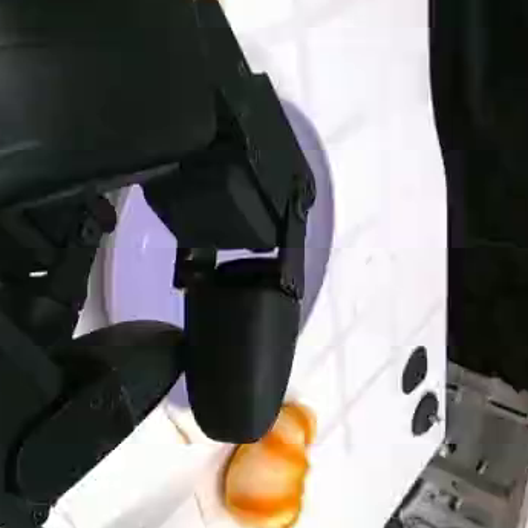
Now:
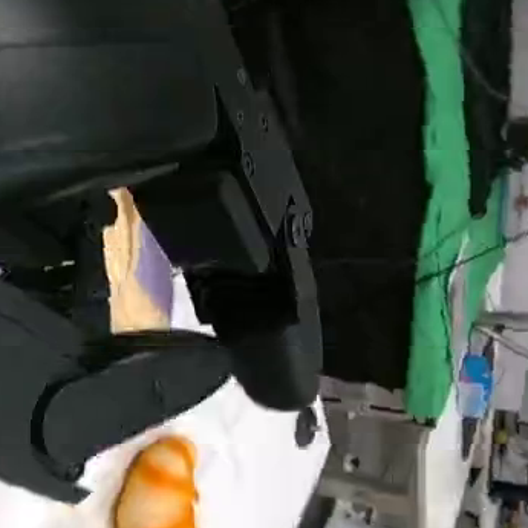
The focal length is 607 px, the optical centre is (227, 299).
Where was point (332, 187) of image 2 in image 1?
[504, 163]
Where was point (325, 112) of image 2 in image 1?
[514, 78]
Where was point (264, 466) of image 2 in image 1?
[376, 447]
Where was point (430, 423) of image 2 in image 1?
out of view
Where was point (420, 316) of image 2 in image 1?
out of view
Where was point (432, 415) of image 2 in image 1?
out of view
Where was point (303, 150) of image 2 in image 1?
[480, 118]
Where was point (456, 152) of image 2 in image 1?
out of view
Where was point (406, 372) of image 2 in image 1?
out of view
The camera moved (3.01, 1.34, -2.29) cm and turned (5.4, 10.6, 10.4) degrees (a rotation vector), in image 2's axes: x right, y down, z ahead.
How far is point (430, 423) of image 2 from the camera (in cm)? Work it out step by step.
Match in image 1: out of view, so can't triangulate
Estimated depth ≈ 109.5 cm
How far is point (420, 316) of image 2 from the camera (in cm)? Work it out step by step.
Match in image 1: out of view, so can't triangulate
Estimated depth ≈ 98.4 cm
